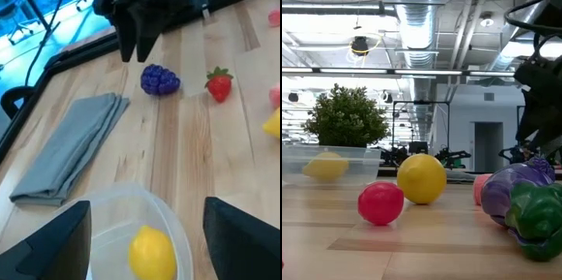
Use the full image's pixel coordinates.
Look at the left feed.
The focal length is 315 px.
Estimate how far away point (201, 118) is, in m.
0.437
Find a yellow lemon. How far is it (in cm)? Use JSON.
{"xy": [152, 260], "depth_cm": 26.5}
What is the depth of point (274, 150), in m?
0.343
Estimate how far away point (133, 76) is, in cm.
62.6
